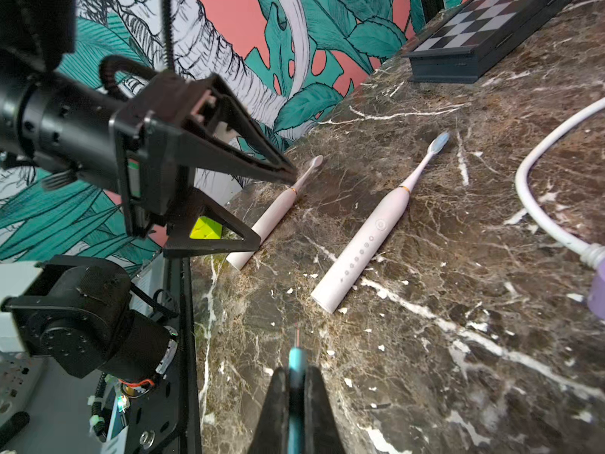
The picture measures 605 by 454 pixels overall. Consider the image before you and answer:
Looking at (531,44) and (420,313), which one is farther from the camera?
(531,44)

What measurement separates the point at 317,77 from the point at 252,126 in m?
0.472

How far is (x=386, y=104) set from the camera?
1.413ft

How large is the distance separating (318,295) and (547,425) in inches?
5.76

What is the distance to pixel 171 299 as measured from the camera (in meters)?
0.381

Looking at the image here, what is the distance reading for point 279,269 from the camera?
30.5 centimetres

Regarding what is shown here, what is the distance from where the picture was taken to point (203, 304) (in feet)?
1.119

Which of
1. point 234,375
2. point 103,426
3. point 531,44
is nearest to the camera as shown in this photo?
point 234,375

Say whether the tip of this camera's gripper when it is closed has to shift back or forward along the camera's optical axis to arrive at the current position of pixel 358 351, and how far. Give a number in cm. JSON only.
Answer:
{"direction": "forward", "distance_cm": 10.2}

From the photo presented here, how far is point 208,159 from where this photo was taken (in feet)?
0.451

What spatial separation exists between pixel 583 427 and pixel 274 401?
0.153m

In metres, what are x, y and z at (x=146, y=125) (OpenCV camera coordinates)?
(-0.078, -0.048, 0.126)

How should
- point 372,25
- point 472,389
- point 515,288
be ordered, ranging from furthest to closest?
point 372,25 → point 515,288 → point 472,389

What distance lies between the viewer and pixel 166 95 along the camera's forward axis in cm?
14.4

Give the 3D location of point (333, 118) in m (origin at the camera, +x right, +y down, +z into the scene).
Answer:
(0.061, -0.201, 0.513)

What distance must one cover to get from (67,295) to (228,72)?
439 mm

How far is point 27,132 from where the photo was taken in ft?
0.457

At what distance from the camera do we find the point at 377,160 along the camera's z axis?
342 millimetres

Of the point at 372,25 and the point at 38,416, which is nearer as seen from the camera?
the point at 38,416

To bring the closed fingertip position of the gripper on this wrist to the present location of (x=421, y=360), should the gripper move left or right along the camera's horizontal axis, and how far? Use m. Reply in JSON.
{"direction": "right", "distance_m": 0.082}

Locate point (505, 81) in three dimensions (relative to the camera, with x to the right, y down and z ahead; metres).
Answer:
(0.235, -0.157, 0.308)

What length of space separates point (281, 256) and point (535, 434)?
0.811 ft

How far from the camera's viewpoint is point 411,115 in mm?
370

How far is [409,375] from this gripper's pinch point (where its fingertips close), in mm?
112

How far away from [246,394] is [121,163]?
198 millimetres

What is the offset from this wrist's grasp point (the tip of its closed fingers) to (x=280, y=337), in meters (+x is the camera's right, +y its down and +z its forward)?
(-0.018, 0.046, 0.147)

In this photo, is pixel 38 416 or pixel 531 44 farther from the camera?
pixel 38 416
